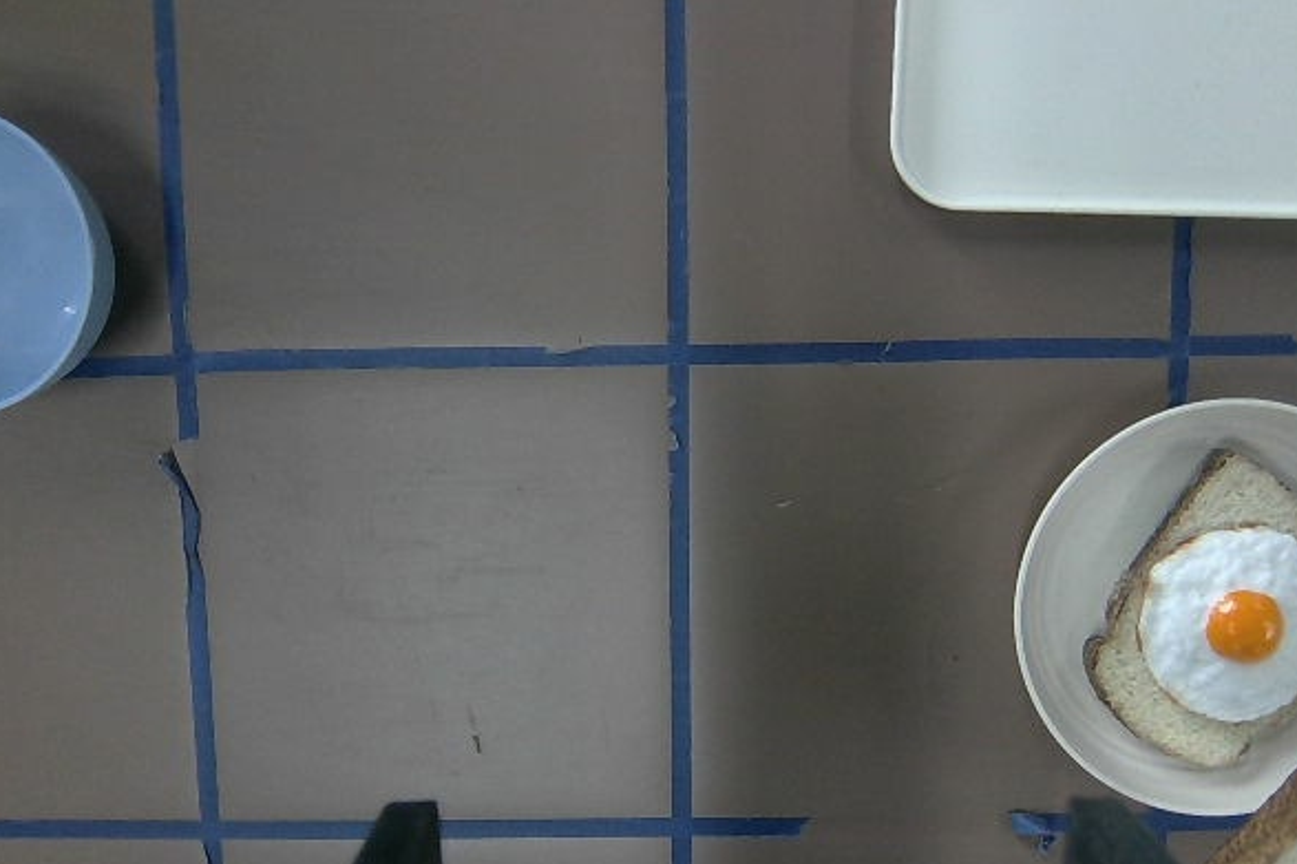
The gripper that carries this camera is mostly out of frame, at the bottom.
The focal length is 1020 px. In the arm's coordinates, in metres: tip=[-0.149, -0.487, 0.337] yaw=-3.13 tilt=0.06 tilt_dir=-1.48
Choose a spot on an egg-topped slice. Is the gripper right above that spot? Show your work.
Egg-topped slice: pixel (1236, 615)
Going straight down, the gripper lands at: (699, 536)
Error right in the picture ≈ 0.245 m
Error up in the picture ≈ -0.037 m
Picture right, in the arm's axes = (cos(yaw), sin(yaw)) = (cos(-3.13), sin(-3.13)) = (-1.000, -0.012)
Picture up, in the arm's axes = (-sin(yaw), cos(yaw)) = (0.012, -1.000)
Move = error right * picture right + error up * picture up = 0.245 * (-1.000, -0.012) + (-0.037) * (0.012, -1.000) = (-0.245, 0.034) m
Goal = tip + move = (-0.149, -0.487) + (-0.245, 0.034) = (-0.394, -0.453) m
Length of the move = sqrt((-0.245)^2 + 0.034^2) = 0.247 m
Lined up (within 0.02 m)? 0.247 >= 0.02, so no
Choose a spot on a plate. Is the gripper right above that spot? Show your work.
Plate: pixel (1097, 520)
Going straight down, the gripper lands at: (699, 536)
Error right in the picture ≈ 0.191 m
Error up in the picture ≈ 0.006 m
Picture right, in the arm's axes = (cos(yaw), sin(yaw)) = (cos(-3.13), sin(-3.13)) = (-1.000, -0.012)
Picture up, in the arm's axes = (-sin(yaw), cos(yaw)) = (0.012, -1.000)
Move = error right * picture right + error up * picture up = 0.191 * (-1.000, -0.012) + 0.006 * (0.012, -1.000) = (-0.191, -0.008) m
Goal = tip + move = (-0.149, -0.487) + (-0.191, -0.008) = (-0.340, -0.495) m
Length of the move = sqrt((-0.191)^2 + (-0.008)^2) = 0.191 m
Lined up (within 0.02 m)? 0.191 >= 0.02, so no
